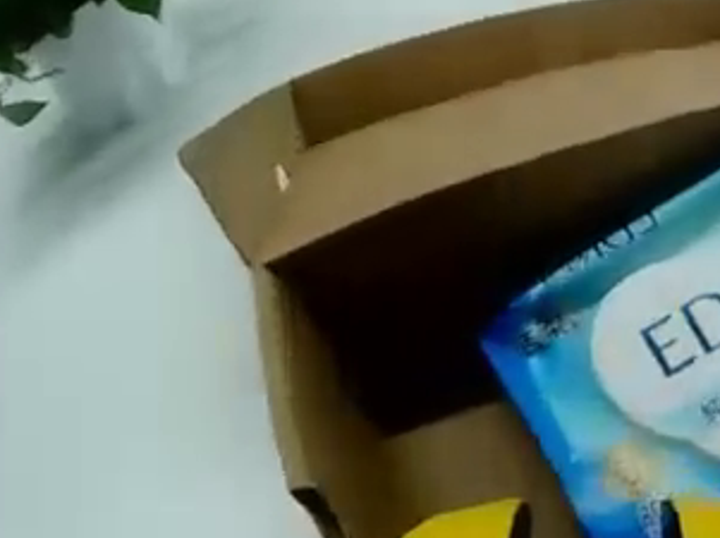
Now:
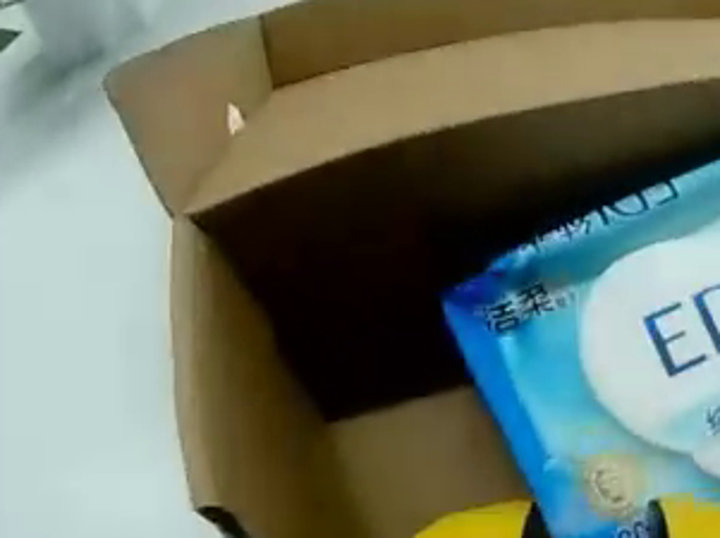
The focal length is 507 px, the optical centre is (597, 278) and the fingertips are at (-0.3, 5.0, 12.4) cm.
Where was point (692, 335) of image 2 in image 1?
[683, 341]
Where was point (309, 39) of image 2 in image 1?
[335, 101]
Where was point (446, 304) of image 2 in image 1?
[479, 336]
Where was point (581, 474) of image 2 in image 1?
[601, 464]
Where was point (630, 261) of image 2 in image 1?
[626, 284]
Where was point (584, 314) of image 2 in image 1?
[593, 333]
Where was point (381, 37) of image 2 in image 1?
[399, 94]
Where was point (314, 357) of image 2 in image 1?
[372, 378]
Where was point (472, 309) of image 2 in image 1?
[501, 338]
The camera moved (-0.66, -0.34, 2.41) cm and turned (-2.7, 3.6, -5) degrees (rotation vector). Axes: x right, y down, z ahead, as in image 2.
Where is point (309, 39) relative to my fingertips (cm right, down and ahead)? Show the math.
Same point in image 1: (335, 101)
Lens distortion: too large to triangulate
Estimated depth ~ 19.1 cm
Right of the camera ~ -13.6 cm
Down from the camera ~ -11.3 cm
Offset = (right, down, depth) - fingertips = (-13.6, -11.3, 19.1) - (-0.3, 5.0, 12.4) = (-13.3, -16.3, 6.7) cm
Between the fingers? no
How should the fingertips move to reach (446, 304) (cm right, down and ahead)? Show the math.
Same point in image 1: (479, 336)
Lens distortion: small
Without the rotation = (479, 336) rotated by (2.7, -3.6, 5) degrees = (442, 301)
Disparity in x = 442 - 446 = -4 px, too small to triangulate
Estimated depth ~ 13.4 cm
Right of the camera = (x - centre x) * depth / focal length = (446 - 597) * 13.4 / 507 = -4.0 cm
Down from the camera = (y - centre y) * depth / focal length = (304 - 278) * 13.4 / 507 = 0.7 cm
Offset = (right, down, depth) - fingertips = (-4.0, 0.7, 13.4) - (-0.3, 5.0, 12.4) = (-3.7, -4.3, 1.0) cm
Between the fingers? no
